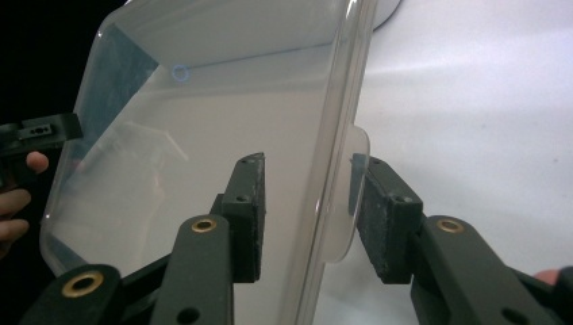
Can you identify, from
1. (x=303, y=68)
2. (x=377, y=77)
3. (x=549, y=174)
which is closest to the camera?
(x=549, y=174)

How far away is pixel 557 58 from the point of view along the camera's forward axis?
11.2 cm

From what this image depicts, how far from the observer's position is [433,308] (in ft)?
0.211

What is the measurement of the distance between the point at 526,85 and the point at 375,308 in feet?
0.335

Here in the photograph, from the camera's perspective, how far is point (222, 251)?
6.2cm

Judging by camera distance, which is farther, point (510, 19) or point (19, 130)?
point (19, 130)

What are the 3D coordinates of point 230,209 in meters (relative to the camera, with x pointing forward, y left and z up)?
(0.074, 0.014, -0.012)

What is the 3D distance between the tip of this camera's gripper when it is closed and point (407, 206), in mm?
46

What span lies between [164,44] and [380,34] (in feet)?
0.721

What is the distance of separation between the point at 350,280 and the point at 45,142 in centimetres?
28.2

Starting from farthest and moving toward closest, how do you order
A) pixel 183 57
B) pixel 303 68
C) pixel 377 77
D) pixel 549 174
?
pixel 183 57 → pixel 303 68 → pixel 377 77 → pixel 549 174

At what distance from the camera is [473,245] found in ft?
0.207

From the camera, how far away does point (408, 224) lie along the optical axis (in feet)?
0.237

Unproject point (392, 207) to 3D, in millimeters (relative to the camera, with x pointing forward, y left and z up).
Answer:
(72, -26, -11)

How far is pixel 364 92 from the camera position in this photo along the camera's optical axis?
0.518 ft

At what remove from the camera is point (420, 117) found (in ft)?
0.431

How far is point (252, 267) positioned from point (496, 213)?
0.263ft

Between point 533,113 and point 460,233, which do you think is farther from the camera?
point 533,113

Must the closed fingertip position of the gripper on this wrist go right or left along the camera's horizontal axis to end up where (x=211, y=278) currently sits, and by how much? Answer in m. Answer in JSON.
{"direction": "left", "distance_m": 0.023}

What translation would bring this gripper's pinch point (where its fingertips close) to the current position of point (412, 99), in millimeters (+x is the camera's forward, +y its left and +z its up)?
(27, -52, 36)

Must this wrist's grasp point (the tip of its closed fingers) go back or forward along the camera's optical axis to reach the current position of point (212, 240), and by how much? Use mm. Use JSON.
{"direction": "back", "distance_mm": 47}

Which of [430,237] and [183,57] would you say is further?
[183,57]

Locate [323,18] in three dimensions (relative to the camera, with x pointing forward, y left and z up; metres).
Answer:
(0.189, -0.025, 0.093)

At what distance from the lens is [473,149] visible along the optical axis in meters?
0.111

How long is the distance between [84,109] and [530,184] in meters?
0.372

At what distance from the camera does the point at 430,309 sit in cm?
6.5
